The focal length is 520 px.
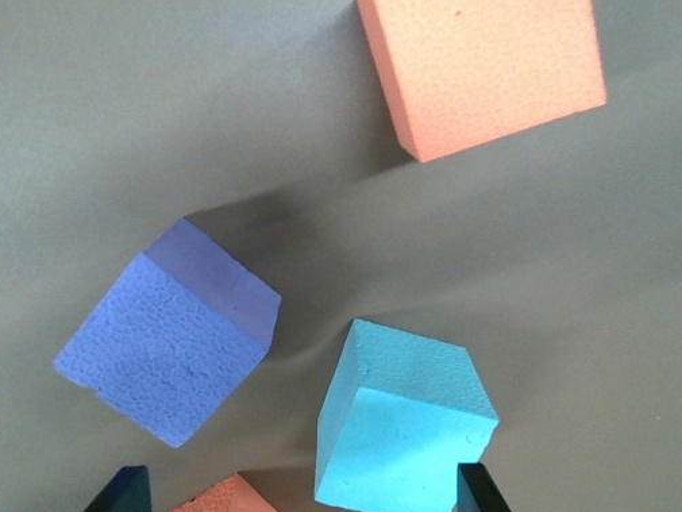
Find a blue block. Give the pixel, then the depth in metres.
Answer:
(404, 422), 0.200 metres

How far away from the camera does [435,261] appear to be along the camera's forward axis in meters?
0.24

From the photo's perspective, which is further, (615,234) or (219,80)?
(615,234)

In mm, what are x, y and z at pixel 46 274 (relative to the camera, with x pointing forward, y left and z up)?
(243, 138, -9)

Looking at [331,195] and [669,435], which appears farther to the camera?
[669,435]

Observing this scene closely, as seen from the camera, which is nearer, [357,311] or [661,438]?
[357,311]

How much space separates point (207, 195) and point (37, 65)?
8.4 centimetres

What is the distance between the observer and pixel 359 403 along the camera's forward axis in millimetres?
198

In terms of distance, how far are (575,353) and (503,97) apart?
0.15 m

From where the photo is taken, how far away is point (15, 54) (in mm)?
212

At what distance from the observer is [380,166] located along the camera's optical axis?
0.745 feet

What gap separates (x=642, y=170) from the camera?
227 mm

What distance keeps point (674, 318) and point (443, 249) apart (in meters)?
0.12

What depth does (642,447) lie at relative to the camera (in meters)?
0.28

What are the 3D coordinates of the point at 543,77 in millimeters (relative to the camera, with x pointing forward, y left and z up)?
(161, -62, 54)

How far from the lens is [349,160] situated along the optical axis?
22.6 cm

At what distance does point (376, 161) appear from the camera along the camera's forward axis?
0.23 metres
